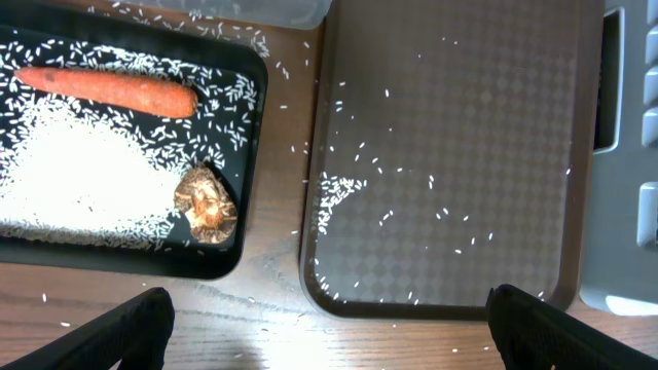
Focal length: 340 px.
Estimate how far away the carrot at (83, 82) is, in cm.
26.1
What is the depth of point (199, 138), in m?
0.29
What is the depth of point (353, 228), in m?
0.32
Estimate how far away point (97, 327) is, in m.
0.07
